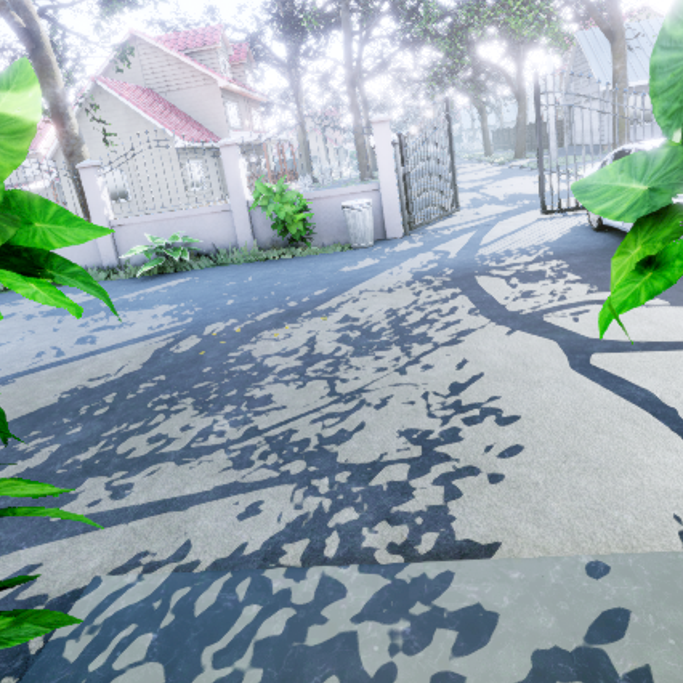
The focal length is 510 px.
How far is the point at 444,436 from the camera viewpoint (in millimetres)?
3490

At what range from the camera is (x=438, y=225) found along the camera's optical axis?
1185 centimetres

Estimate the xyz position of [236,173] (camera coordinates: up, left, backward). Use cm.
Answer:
(367, 227, -1075)

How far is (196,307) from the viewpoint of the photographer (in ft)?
25.5

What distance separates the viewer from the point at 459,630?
2.02m

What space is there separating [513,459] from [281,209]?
7517mm

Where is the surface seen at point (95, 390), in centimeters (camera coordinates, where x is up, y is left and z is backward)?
(-45, 243, -518)

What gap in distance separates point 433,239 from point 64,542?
8.49m

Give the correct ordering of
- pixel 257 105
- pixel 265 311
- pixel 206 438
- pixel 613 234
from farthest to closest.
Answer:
1. pixel 257 105
2. pixel 613 234
3. pixel 265 311
4. pixel 206 438

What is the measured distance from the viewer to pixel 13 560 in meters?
3.00

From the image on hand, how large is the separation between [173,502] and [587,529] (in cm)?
230

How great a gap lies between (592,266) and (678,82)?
249 inches

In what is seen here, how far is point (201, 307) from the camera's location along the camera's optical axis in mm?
7719

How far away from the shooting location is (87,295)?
32.3ft

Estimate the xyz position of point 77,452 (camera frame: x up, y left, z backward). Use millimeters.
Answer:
(-814, 1997, -4036)

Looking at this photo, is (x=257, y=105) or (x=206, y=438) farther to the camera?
(x=257, y=105)

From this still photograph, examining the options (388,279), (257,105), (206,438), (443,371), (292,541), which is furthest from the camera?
(257,105)

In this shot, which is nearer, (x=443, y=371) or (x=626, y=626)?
(x=626, y=626)

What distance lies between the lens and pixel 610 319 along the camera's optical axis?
4.38ft

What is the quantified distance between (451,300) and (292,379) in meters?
2.47

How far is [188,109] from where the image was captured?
86.0 ft

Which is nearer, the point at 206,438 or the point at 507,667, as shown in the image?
the point at 507,667

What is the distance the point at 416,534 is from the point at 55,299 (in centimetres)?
202
